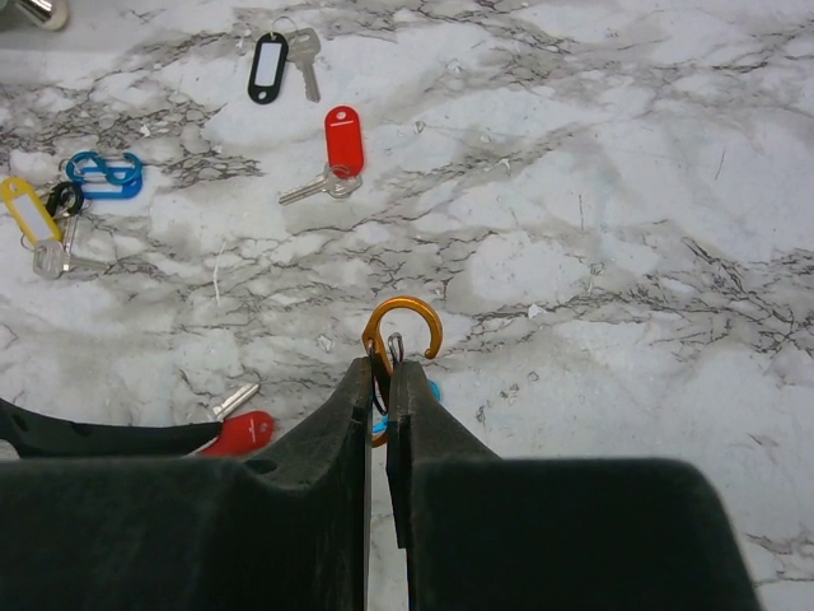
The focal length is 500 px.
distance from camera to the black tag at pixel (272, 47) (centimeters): 32.6
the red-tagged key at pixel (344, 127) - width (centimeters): 2.2
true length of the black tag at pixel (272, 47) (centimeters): 4.8
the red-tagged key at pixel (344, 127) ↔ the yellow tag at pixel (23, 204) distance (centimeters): 21.1
